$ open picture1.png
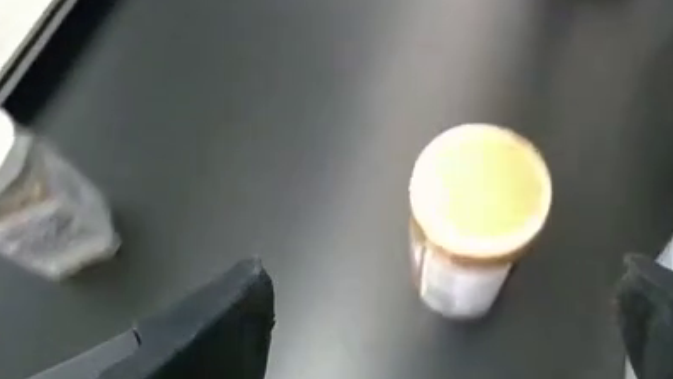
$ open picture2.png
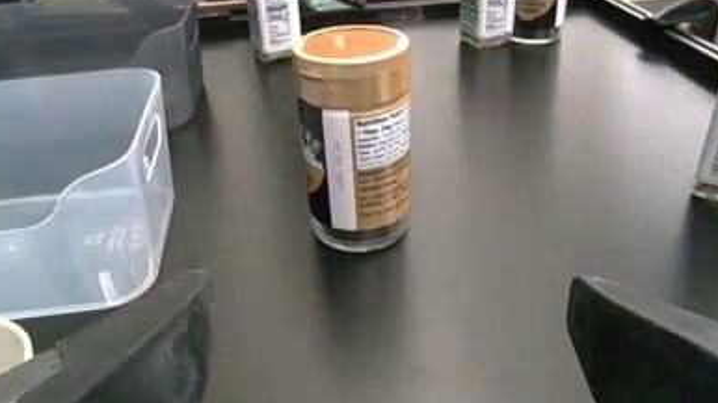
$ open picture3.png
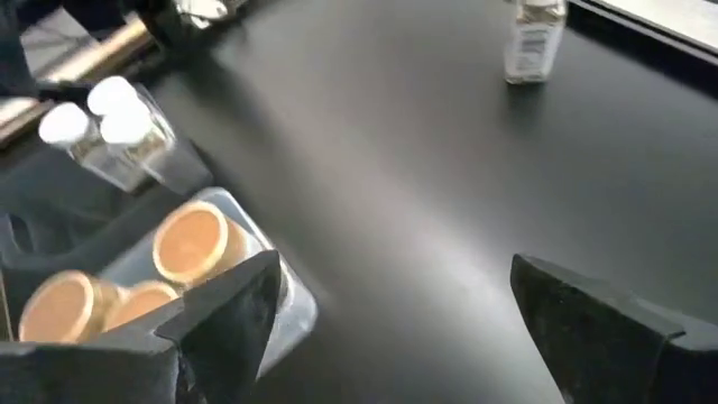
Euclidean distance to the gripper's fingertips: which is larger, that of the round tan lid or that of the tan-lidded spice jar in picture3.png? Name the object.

tan-lidded spice jar

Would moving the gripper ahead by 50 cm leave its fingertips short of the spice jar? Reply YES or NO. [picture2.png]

NO

